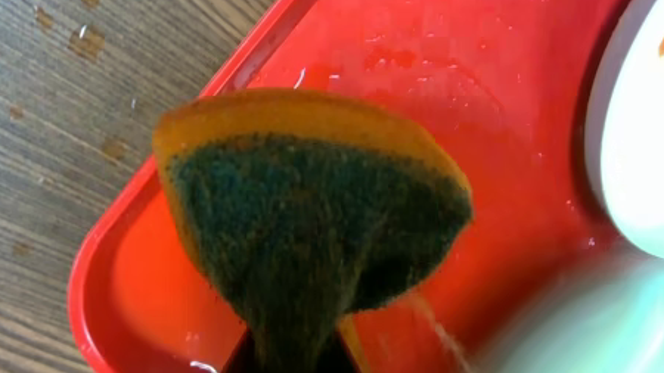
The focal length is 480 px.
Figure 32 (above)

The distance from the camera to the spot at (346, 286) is 0.076 m.
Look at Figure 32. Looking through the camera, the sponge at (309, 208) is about 0.074 m away.
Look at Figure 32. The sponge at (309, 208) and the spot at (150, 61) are 0.102 m apart.
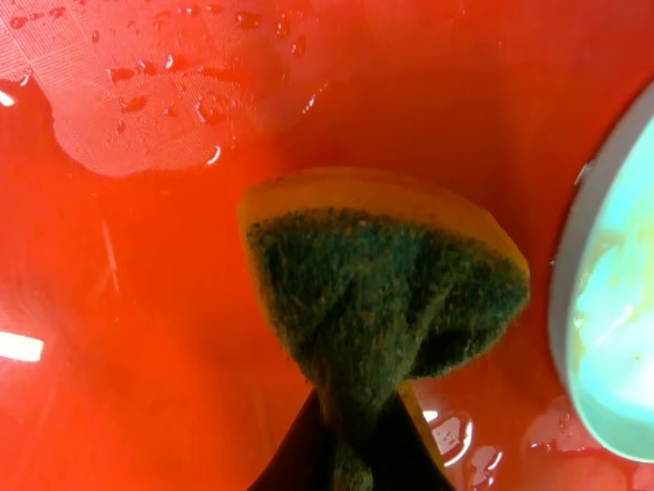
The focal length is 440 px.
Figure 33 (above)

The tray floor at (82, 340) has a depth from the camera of 0.120 m.
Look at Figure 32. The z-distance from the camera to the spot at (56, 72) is 0.139 m.
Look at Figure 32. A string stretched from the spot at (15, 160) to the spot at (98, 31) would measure 0.048 m.
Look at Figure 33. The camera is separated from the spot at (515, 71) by 0.123 m.
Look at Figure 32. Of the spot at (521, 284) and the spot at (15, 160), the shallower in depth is the spot at (15, 160).
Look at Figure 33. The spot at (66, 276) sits 0.113 m from the camera.
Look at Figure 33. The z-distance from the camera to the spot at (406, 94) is 0.118 m.
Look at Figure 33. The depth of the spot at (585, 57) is 0.127 m.
